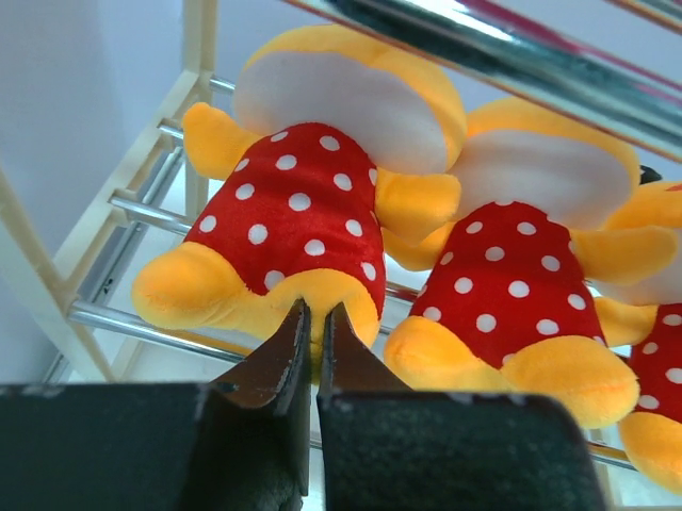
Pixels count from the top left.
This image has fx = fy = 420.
<question>If things can only be pushed rightward in the camera's view, which of the yellow-orange toy @ 645,318 or the red dotted dress @ 505,286 should be pushed to widen the gap between them?</question>
<answer>the yellow-orange toy</answer>
<question>If the yellow-orange toy @ 645,318 and the red dotted dress @ 505,286 swapped places, would the yellow-orange toy @ 645,318 end up farther right in the picture?</question>
<answer>no</answer>
